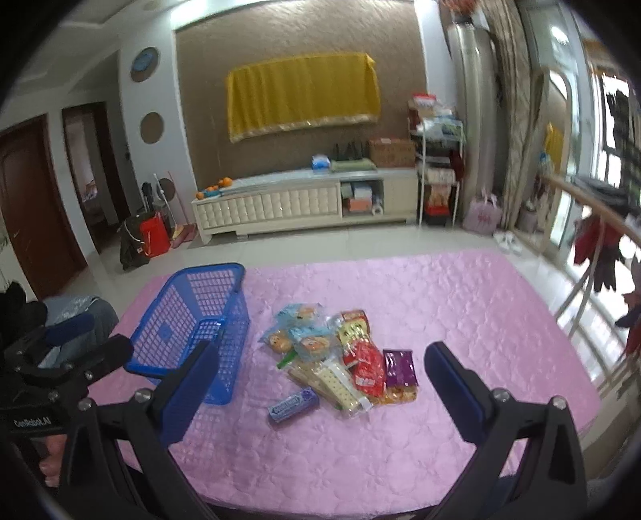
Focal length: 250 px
Is the gum pack at column 292, row 406 or the blue basket at column 192, row 319 the nearer one?
the gum pack
Say whether pixel column 347, row 391 is located less than 0.25 m from the camera that shot this.
no
checking depth order, pixel column 193, row 389 or pixel column 493, row 133 nearer the camera?
pixel column 193, row 389
depth of pixel column 164, row 163
approx. 1.69 m
At what distance from the camera does pixel column 515, row 242 appear?
approx. 1.37 m
Tell me the distance from the camera to pixel column 483, row 193.
approx. 1.48 m
